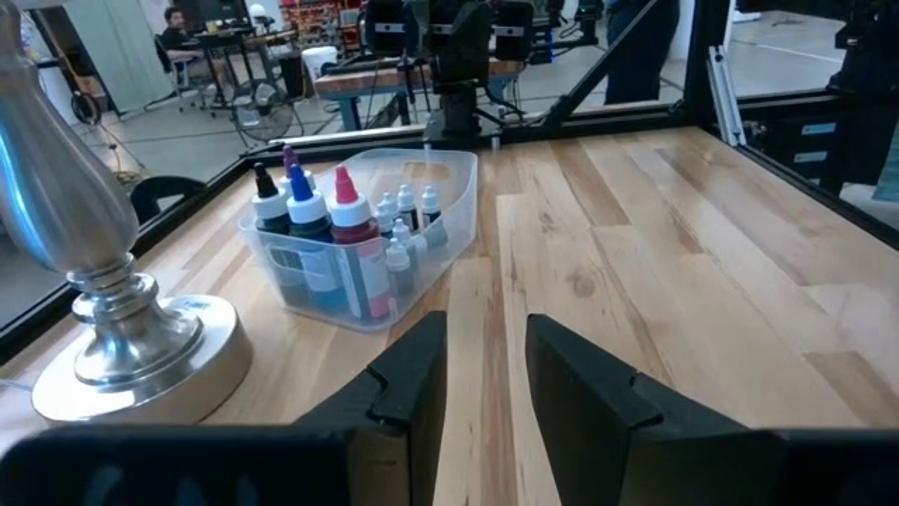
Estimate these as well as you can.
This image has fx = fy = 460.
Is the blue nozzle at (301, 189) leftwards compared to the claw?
yes
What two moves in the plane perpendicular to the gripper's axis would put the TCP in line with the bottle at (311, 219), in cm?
left 11.6 centimeters, down 3.3 centimeters
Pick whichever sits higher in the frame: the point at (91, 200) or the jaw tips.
the point at (91, 200)
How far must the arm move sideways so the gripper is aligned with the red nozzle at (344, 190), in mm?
left 88 millimeters
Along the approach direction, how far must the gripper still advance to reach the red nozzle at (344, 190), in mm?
226 millimeters
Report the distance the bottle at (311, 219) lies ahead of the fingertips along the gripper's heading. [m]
0.228 meters
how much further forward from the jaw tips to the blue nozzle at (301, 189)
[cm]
23.5 centimeters
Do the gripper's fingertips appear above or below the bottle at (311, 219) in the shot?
below
